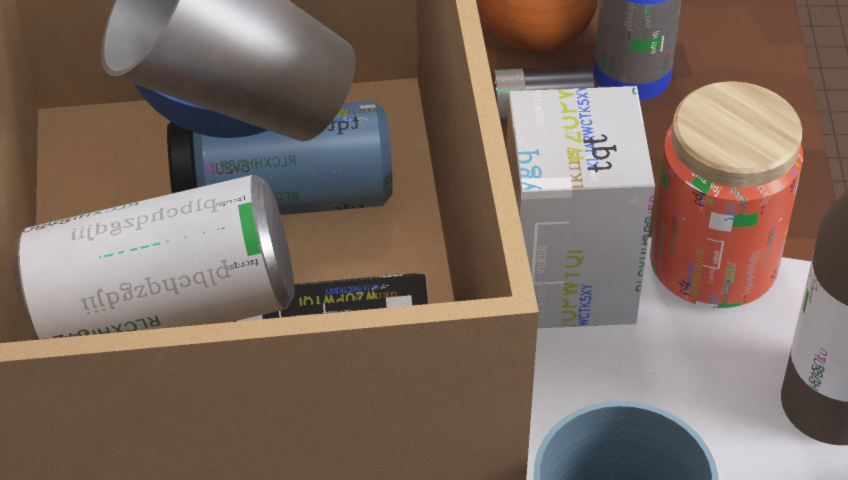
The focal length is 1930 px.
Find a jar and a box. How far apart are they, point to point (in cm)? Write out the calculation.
Jar: at (295, 166), depth ≈ 111.4 cm
Box: at (582, 200), depth ≈ 102.5 cm
Difference across the image ≈ 15.9 cm
Depth difference = 111.4 − 102.5 = 8.9 cm
Straight-line distance = √(difference across the image² + depth difference²) = √(15.9² + 8.9²) = 18.2 cm
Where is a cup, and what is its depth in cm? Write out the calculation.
Location: (234, 59)
Opposite edges: (112, 8), (349, 89)
Size in the image = √((349 − 112)² + (89 − 8)²) = 250 px
True size ≈ 13.3 cm
Depth = focal length × true size ÷ size in the image = 1930 × 13.3 ÷ 250 = 102.7 cm
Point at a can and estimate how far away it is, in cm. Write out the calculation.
Location: (156, 263)
Opposite edges: (18, 300), (286, 238)
Size in the image = √((286 − 18)² + (300 − 238)²) = 275 px
True size ≈ 13.0 cm
Depth = focal length × true size ÷ size in the image = 1930 × 13.0 ÷ 275 = 91.2 cm
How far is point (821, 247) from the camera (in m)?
0.967
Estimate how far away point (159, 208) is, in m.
0.908
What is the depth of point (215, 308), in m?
0.905
